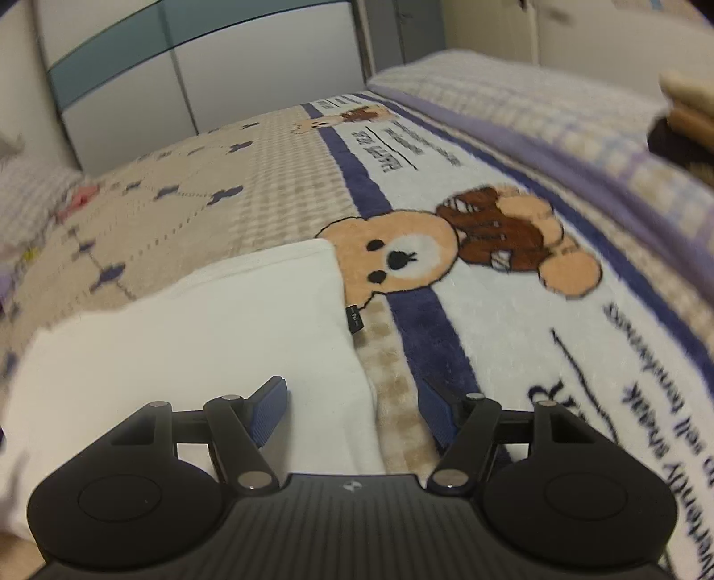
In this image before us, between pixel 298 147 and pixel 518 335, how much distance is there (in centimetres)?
54.1

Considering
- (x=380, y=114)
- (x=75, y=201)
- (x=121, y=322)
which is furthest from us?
(x=75, y=201)

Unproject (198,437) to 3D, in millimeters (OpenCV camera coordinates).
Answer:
(-44, 38, 82)

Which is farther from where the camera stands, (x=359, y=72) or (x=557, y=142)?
(x=359, y=72)

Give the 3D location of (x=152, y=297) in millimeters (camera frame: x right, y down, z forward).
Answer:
(-181, -5, 263)

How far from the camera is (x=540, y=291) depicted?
8.06 inches

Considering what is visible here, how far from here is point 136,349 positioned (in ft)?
0.71

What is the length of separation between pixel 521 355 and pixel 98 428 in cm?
28.5

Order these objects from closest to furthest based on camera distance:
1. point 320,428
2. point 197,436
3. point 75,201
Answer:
point 197,436 → point 320,428 → point 75,201

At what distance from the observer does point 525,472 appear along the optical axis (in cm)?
5.3

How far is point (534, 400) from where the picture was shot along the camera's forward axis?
15.2 centimetres

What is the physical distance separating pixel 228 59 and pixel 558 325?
1.68 metres

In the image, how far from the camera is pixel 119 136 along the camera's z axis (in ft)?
4.16

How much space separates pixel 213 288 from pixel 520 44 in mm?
1944

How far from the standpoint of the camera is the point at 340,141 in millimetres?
552

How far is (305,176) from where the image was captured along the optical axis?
1.443 ft

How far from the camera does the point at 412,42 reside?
261.2 centimetres

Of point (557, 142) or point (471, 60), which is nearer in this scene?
point (557, 142)

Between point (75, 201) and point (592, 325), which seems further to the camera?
point (75, 201)

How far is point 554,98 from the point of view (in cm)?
35.7

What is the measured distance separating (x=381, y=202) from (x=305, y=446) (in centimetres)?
26.8

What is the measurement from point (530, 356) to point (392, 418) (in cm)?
8.8

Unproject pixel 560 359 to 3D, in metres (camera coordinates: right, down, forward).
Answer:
(0.122, 0.033, 0.165)
